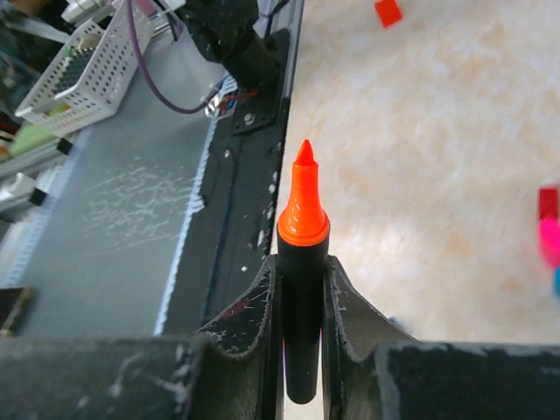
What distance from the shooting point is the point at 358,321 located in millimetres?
82

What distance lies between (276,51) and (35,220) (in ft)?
1.713

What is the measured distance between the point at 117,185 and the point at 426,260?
496 mm

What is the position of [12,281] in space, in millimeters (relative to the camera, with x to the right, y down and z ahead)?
(-423, 114, 640)

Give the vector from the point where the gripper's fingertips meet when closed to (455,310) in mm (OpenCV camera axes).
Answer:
(115, 50, 110)

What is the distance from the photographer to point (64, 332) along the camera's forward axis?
49.4cm

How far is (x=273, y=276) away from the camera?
4.54 inches

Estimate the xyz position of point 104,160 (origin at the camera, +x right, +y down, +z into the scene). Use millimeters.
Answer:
(-302, -86, 687)

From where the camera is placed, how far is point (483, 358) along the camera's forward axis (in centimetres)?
3.2

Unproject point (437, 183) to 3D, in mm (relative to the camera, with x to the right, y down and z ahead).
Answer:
(136, -23, 317)

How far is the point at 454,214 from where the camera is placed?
29.4cm

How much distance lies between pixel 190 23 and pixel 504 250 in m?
0.400

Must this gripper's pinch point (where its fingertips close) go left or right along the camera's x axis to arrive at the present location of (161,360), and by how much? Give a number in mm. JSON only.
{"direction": "left", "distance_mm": 21}

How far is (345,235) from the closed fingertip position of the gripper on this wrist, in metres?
0.201

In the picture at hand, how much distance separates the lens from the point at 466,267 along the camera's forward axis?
26.9 centimetres

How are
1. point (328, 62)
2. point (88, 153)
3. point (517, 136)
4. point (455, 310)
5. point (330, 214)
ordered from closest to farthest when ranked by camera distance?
point (455, 310), point (517, 136), point (330, 214), point (328, 62), point (88, 153)

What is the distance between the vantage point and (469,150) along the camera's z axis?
1.032ft

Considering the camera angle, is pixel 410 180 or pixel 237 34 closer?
pixel 410 180

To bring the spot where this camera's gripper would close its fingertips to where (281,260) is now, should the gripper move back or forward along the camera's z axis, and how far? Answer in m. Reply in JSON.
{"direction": "back", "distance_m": 0.032}

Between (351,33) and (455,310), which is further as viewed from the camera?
(351,33)

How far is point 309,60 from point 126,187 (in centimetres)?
32.9

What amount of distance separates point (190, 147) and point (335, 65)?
0.232 metres

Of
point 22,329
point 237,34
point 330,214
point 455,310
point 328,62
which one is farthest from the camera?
point 22,329

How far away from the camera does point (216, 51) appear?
45.9 centimetres

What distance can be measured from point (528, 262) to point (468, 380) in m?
0.268

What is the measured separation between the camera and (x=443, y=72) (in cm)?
37.5

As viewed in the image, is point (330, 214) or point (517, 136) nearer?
point (517, 136)
